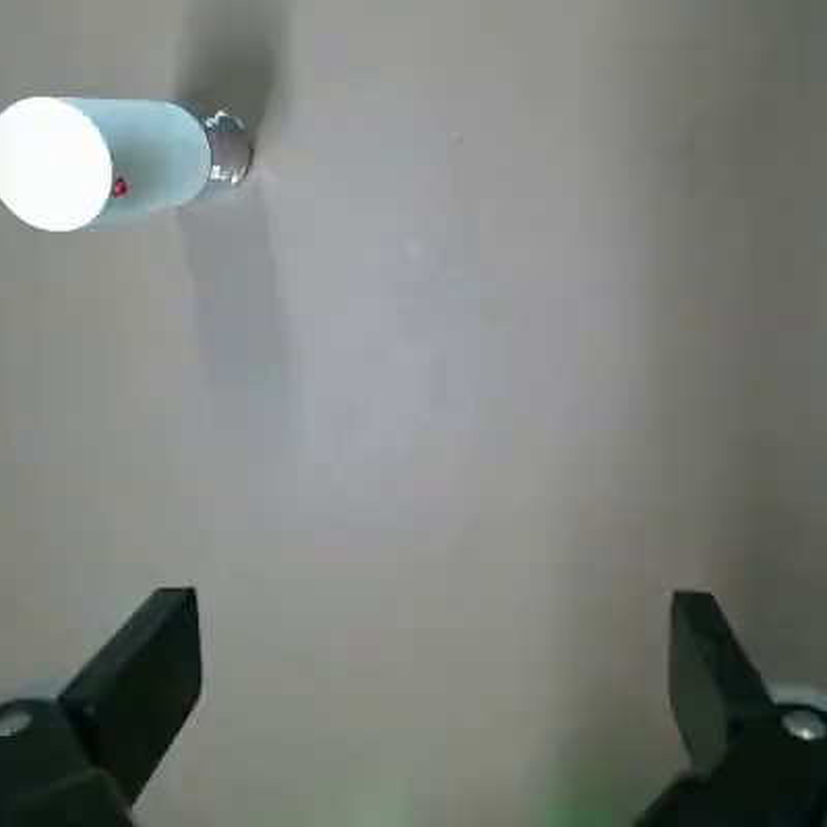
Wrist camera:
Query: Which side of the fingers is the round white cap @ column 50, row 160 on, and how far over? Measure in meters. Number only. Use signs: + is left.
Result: 0.186
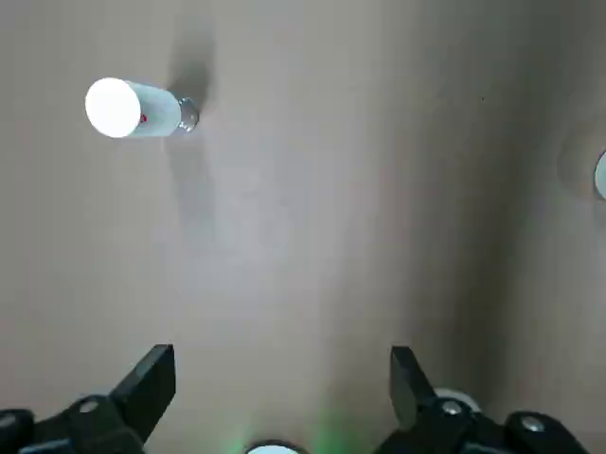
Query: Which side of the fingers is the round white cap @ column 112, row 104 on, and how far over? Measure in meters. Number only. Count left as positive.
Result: 0.193
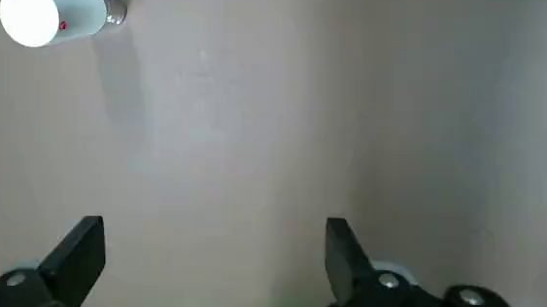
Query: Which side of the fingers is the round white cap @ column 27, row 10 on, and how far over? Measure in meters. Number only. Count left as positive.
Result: 0.191
